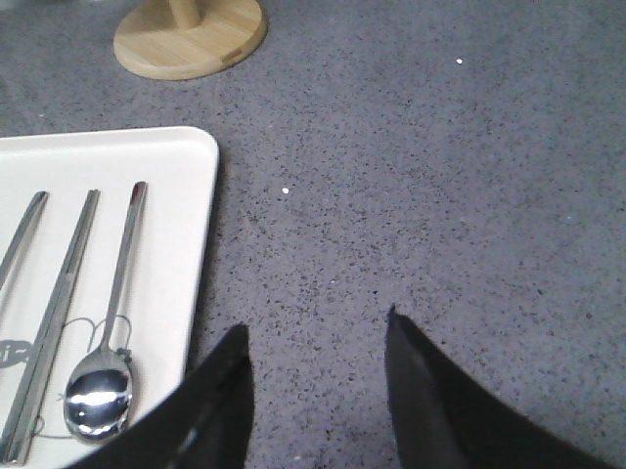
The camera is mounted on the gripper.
> Find the distance between the point at x=517, y=134 and the camera. Reply in plain English.
The point at x=517, y=134 sits 0.365 m from the camera.
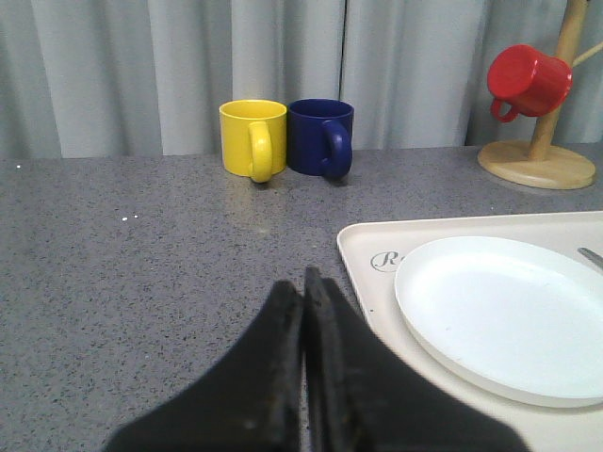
> Find the distance between the point at x=113, y=63 and the camera. Reply in plain English.
The point at x=113, y=63 sits 0.627 m from the camera.
